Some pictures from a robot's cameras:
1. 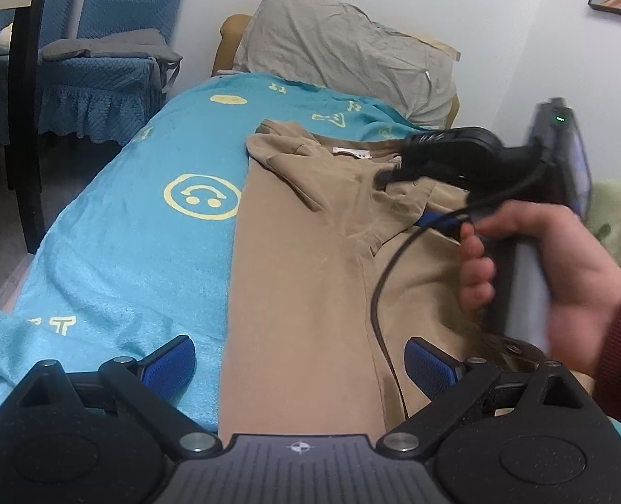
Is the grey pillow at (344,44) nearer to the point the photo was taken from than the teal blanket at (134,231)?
nope

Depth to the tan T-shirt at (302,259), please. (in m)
0.252

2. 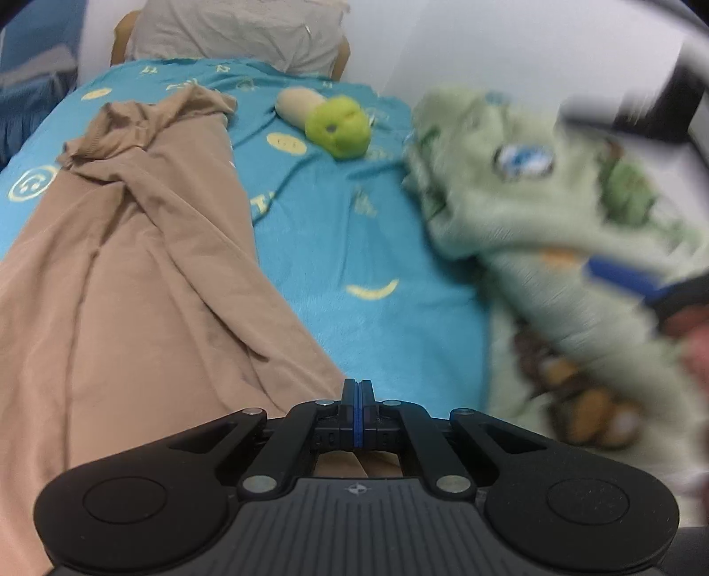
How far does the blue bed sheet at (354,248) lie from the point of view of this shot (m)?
0.353

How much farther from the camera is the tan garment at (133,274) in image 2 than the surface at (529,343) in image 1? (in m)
0.042

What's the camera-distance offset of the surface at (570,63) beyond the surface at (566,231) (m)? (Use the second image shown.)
0.288

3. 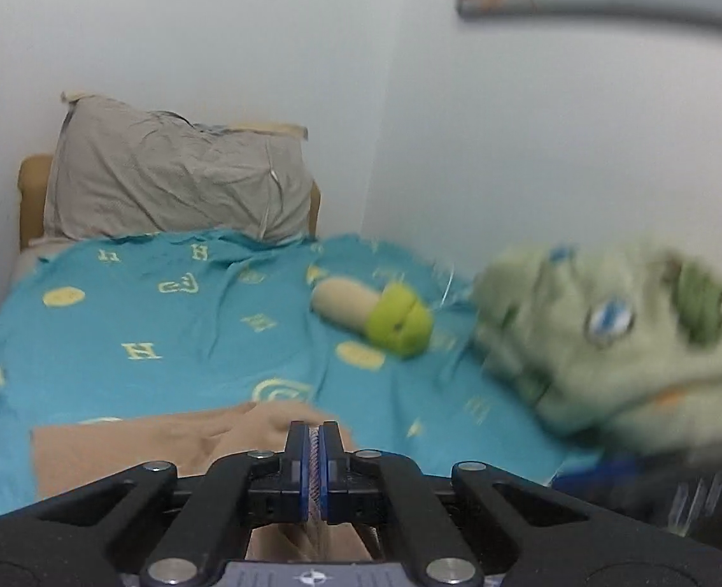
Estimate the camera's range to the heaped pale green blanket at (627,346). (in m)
0.513

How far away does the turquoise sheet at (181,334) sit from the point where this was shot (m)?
0.622

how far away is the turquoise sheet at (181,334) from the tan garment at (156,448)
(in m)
0.286

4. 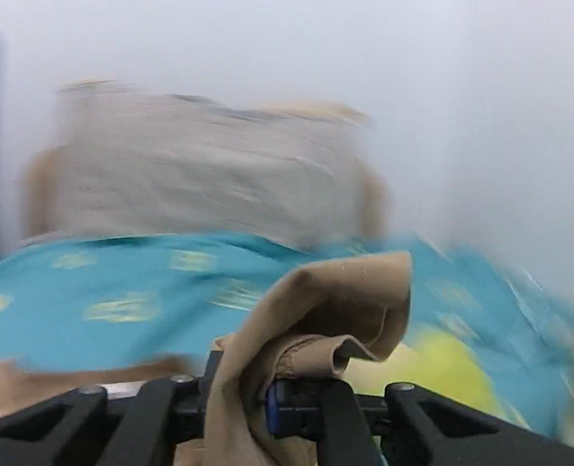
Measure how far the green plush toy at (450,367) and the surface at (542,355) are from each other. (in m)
0.254

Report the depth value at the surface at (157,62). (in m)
0.996

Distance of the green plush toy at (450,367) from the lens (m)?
0.319

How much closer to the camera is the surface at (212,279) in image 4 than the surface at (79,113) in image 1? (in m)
0.131

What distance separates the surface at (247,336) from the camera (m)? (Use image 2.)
0.202

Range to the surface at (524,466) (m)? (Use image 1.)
0.045

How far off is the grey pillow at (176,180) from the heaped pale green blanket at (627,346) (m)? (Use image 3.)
0.992

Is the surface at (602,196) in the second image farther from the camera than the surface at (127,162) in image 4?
nope

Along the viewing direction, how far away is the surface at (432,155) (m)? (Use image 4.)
1.209

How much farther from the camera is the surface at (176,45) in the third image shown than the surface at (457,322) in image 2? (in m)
0.793

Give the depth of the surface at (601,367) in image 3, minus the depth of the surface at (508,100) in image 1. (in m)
-0.677

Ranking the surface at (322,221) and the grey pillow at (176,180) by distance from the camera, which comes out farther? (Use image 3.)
surface at (322,221)

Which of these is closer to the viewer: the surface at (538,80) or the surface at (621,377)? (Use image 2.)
surface at (621,377)

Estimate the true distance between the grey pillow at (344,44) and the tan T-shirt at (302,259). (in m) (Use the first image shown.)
0.887

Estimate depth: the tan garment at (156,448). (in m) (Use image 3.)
0.357

